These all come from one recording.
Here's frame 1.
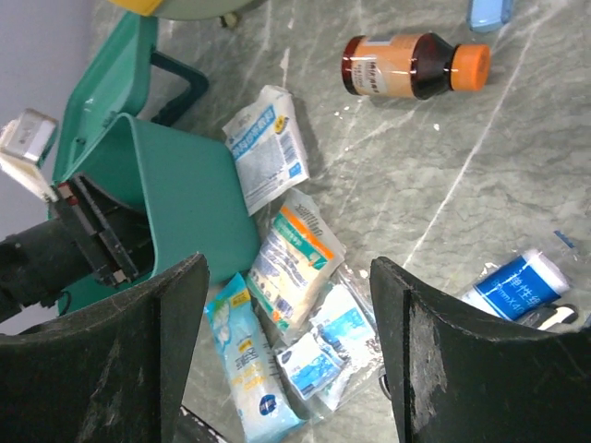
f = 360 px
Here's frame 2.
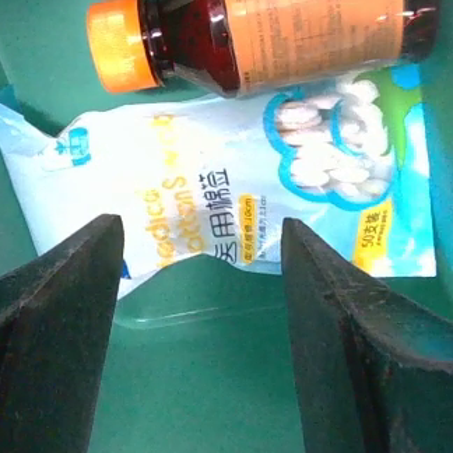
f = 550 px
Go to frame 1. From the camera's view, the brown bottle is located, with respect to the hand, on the right.
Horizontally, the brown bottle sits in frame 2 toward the right.
